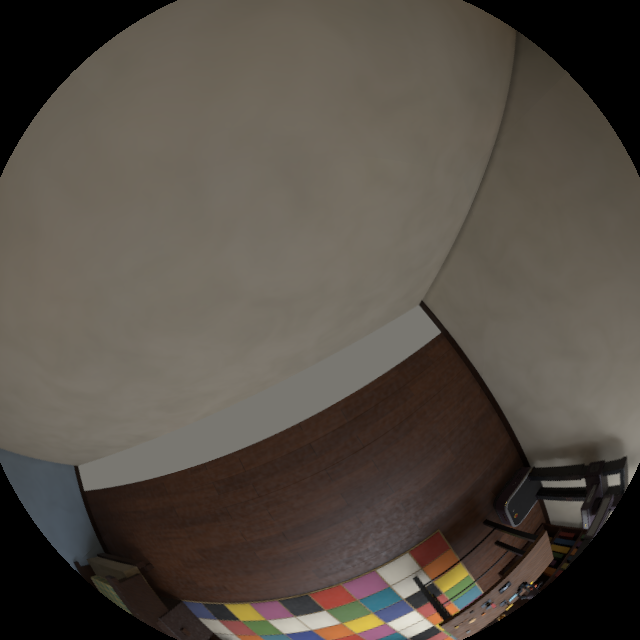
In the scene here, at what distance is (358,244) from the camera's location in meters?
0.890

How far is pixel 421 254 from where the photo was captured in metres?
1.270

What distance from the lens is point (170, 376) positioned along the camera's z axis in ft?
2.973

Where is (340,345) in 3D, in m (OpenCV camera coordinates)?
(0.180, 0.223, 1.834)

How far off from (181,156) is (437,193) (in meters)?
1.099

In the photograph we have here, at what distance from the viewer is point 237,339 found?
987 millimetres

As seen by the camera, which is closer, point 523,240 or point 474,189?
point 523,240

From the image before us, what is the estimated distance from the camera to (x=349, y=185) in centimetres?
61.2

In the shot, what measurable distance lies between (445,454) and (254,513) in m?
1.747

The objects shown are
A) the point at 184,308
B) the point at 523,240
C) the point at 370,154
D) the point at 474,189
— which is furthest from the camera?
the point at 474,189

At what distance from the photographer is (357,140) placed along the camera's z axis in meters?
0.474

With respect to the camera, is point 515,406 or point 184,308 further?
point 515,406

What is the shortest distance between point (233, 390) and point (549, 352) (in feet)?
7.871

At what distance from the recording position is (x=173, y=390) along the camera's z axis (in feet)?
3.345

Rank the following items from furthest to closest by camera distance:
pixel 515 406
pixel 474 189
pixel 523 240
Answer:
1. pixel 515 406
2. pixel 474 189
3. pixel 523 240

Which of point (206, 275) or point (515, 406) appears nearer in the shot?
point (206, 275)

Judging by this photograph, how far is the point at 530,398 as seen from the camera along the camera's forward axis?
1.072 m

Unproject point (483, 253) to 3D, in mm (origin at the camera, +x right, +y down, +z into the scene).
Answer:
(1205, -490, 1175)

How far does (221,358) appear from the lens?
1040 millimetres

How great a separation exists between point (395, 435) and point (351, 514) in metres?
0.796

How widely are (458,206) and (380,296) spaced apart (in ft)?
2.781

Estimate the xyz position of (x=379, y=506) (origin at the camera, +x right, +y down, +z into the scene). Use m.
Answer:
(0.492, 1.543, 1.214)

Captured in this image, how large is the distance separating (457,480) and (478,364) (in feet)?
3.742
